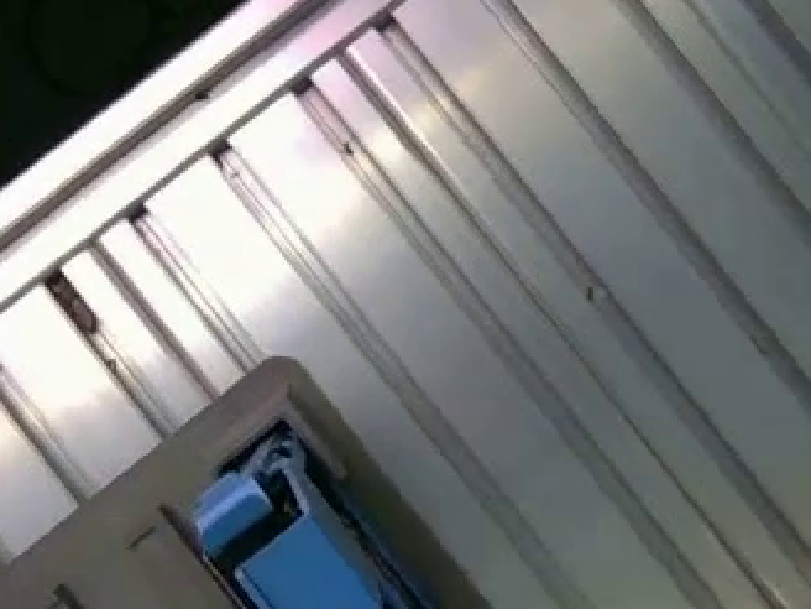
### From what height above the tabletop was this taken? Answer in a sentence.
It's 0.371 m up.

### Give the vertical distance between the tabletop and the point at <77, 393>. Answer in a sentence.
It's 0.000 m up.

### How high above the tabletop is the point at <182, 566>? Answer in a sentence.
Its height is 0.018 m.

